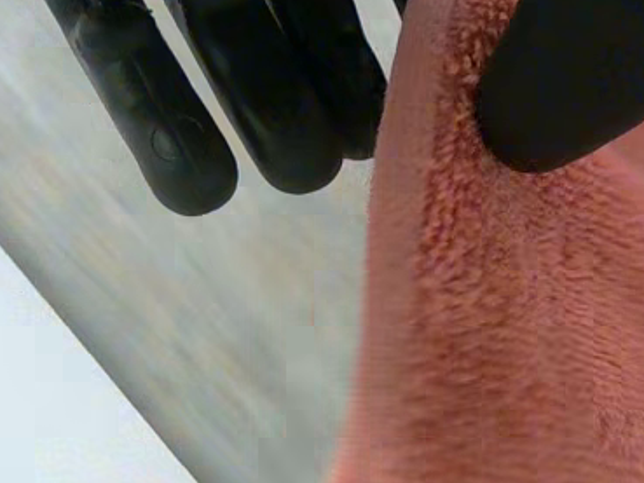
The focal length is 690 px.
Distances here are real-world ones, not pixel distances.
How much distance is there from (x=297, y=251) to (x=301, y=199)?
0.148ft

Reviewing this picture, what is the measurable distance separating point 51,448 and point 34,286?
15.5 cm

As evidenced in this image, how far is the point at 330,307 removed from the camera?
58.3 cm

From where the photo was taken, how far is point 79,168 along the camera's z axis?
647mm

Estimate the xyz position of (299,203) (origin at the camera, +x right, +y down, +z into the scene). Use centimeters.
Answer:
(-1.9, -3.4, 59.4)

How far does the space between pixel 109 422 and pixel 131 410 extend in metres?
0.03

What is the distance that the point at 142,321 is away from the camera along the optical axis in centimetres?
62.6

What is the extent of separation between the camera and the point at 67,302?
0.64 m

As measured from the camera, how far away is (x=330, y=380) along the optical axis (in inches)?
22.90

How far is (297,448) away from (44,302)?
26.1 centimetres

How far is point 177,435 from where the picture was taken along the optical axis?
0.61m

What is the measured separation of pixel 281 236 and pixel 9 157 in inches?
11.05

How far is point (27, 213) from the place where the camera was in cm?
65.8

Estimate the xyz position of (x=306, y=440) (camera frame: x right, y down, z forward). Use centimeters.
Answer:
(-1.2, 16.5, 58.4)

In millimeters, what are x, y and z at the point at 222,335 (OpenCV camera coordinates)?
(-85, 81, 607)

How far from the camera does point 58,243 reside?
0.65 metres

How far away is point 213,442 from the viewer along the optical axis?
1.984ft

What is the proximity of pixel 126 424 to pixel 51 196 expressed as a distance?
0.22 meters
